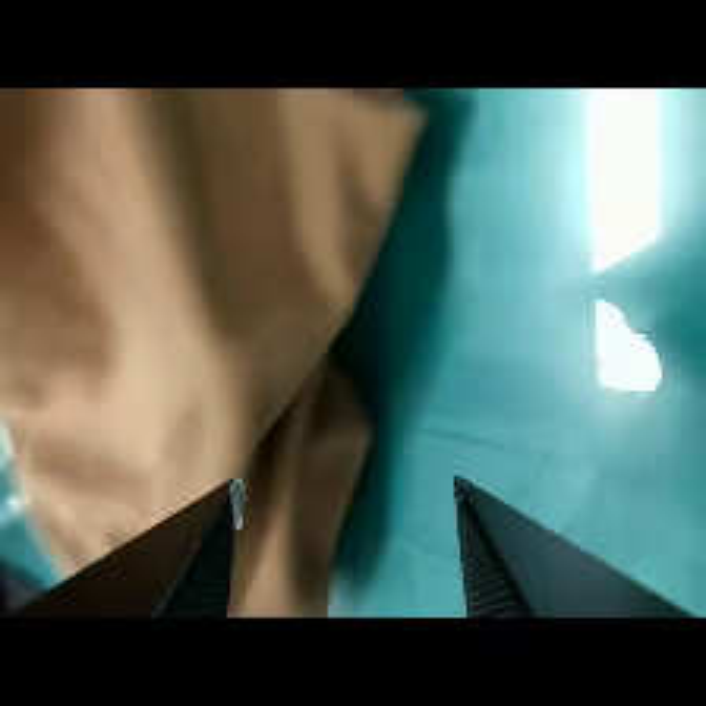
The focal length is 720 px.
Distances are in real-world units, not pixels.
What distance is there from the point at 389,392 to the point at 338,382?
0.052ft

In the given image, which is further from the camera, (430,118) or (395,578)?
(395,578)

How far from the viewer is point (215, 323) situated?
206 mm

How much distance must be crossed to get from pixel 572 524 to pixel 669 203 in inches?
3.46

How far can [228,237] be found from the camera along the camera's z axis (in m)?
0.20

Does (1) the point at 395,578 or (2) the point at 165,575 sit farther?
(1) the point at 395,578

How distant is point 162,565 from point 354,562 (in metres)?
0.15

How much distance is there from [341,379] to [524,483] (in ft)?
0.20

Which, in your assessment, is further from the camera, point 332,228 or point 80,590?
point 332,228

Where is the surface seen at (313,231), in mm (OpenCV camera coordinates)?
(2, -44, 197)

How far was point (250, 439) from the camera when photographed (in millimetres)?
216

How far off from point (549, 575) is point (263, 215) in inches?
4.93

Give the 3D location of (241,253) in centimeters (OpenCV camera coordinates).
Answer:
(-1.8, -3.9, 20.2)

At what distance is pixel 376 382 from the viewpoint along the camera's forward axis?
223 millimetres

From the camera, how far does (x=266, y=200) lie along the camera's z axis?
19.8 centimetres

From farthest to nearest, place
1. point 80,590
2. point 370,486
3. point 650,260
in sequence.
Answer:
1. point 370,486
2. point 650,260
3. point 80,590

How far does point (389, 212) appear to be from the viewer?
18.9 centimetres

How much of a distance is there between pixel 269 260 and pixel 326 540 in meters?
0.10

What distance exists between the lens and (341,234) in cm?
19.6

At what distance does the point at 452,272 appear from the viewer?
7.51 inches

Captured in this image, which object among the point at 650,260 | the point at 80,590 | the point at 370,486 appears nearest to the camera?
the point at 80,590

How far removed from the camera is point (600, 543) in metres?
0.19

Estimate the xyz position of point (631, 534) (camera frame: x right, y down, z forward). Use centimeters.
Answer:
(8.3, 3.6, 18.5)
